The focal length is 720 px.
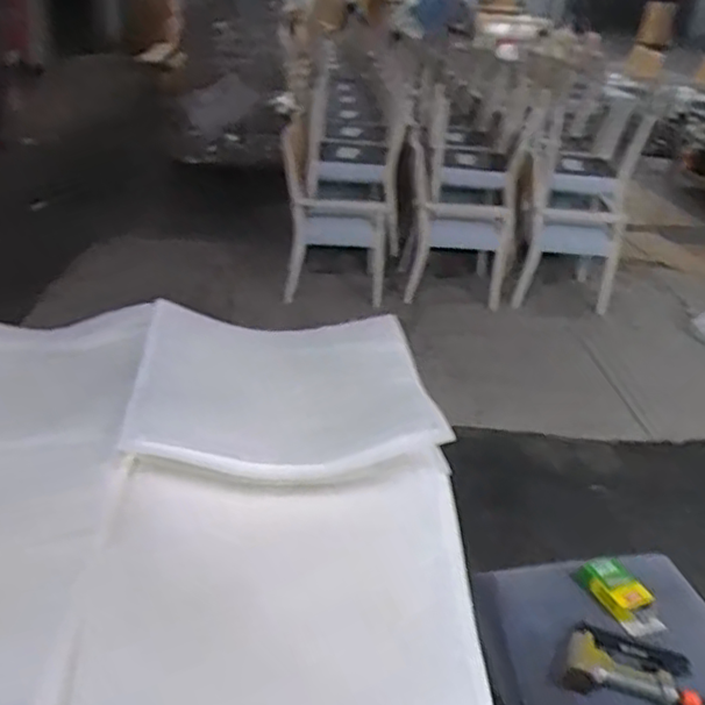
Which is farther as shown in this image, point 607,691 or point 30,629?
point 607,691

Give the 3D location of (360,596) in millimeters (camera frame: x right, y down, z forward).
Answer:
(12, 377, 1110)

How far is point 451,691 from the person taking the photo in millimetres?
1003

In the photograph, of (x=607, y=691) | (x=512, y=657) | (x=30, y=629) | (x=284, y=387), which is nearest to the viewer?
(x=30, y=629)

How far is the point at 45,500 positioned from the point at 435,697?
2.198 feet

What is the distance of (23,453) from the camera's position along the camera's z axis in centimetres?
125.2

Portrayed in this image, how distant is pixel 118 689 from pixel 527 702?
0.645 meters

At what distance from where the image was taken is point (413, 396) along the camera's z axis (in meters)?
1.405

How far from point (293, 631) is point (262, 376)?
579 millimetres

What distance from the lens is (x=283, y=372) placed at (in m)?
1.516

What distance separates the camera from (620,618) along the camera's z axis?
129.4 cm

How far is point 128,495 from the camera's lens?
1176 mm

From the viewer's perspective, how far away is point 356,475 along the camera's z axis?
1.298 meters

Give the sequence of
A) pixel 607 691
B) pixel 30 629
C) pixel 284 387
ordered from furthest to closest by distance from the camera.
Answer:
1. pixel 284 387
2. pixel 607 691
3. pixel 30 629

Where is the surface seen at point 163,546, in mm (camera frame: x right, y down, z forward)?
(-298, 305, 1130)

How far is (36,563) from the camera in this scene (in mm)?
1077

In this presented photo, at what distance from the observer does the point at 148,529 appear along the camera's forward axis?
1143 mm

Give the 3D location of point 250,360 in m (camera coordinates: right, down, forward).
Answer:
(-0.215, 0.016, 1.516)

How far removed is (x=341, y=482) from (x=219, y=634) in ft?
1.158

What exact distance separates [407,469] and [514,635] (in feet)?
1.173

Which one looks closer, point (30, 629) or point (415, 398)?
point (30, 629)

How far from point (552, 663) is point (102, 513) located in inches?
30.95

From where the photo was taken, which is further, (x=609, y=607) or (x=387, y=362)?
(x=387, y=362)
